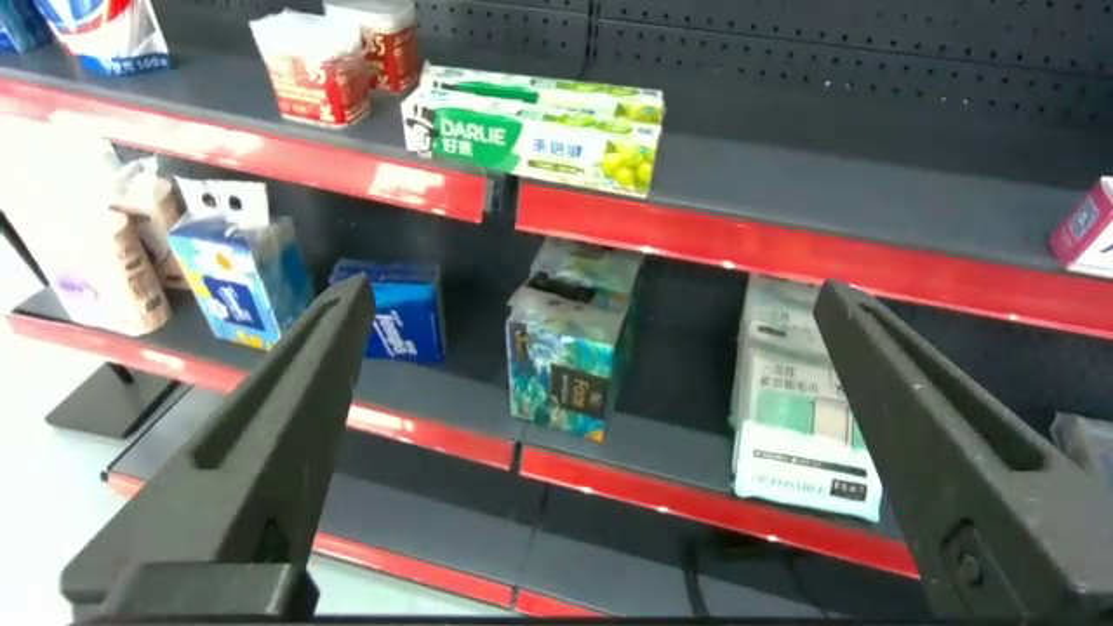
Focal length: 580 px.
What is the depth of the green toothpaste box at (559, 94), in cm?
52.7
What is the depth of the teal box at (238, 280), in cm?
82.0
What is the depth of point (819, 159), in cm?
54.7
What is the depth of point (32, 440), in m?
1.453
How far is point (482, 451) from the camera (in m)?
0.787
